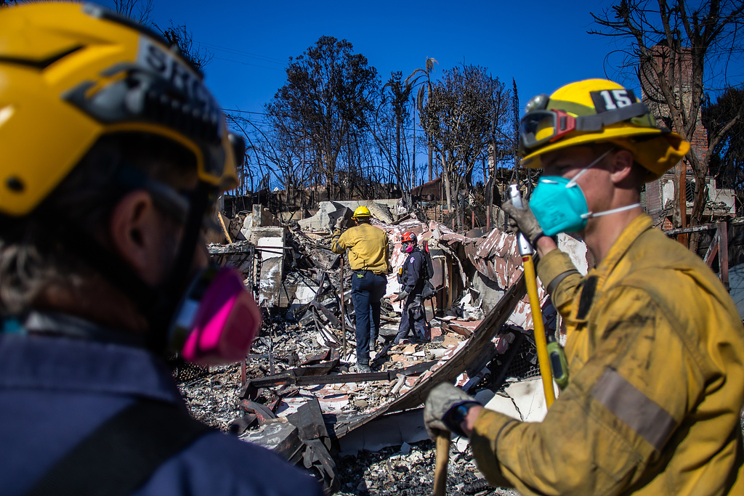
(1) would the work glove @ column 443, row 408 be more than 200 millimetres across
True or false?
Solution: false
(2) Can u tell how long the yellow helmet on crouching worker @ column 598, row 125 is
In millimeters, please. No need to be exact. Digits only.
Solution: 385
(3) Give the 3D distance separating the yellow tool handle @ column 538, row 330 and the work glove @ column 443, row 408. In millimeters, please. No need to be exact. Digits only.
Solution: 357
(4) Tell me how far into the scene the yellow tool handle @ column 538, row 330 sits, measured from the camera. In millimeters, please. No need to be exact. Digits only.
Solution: 1246
